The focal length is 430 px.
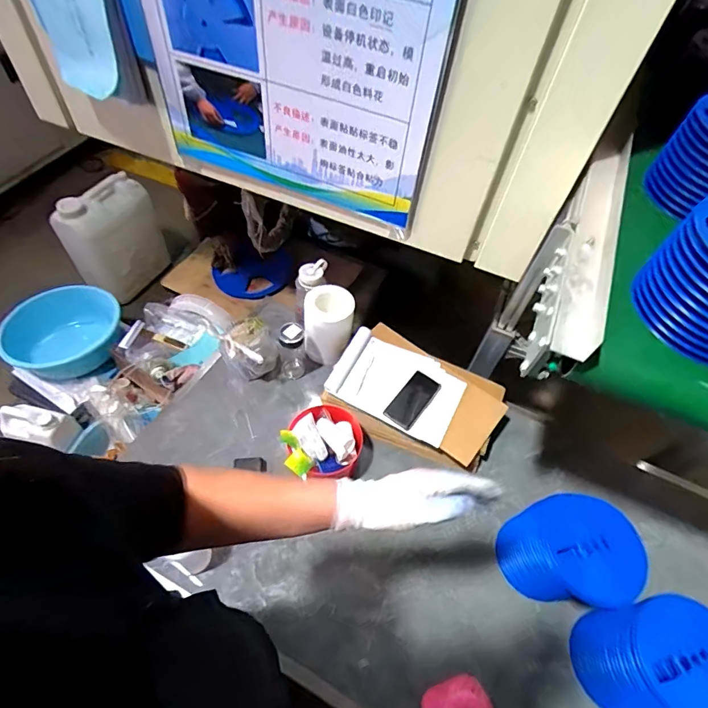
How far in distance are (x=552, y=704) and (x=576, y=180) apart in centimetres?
93.5

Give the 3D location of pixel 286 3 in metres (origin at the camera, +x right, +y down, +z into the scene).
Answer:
(-0.110, -0.571, 0.695)

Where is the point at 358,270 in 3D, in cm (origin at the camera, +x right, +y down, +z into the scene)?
(1.9, -37.6, 192.6)

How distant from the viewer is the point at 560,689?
2.585ft

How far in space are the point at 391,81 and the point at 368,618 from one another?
3.278 ft

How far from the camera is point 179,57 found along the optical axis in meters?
0.89

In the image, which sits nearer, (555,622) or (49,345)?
(555,622)

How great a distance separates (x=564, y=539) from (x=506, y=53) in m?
0.83

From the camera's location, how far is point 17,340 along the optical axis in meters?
1.31

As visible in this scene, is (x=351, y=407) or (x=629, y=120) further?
(x=351, y=407)

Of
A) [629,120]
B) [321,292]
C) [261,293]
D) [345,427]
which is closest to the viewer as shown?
[629,120]

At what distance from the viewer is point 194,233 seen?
6.568 ft

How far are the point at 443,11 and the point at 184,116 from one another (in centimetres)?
59.9

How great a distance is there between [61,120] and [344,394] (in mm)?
1259

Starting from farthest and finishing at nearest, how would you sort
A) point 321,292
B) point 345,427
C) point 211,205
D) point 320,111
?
point 211,205 → point 321,292 → point 345,427 → point 320,111

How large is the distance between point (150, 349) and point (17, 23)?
90.3cm

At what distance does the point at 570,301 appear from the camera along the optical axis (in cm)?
55.3

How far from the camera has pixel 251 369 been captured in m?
1.13

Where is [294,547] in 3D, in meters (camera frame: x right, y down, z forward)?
(-0.127, 0.413, 0.911)

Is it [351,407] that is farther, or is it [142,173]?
[142,173]

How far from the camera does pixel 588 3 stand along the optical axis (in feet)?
1.83

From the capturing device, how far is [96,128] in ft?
3.54

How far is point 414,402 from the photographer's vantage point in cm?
131.6
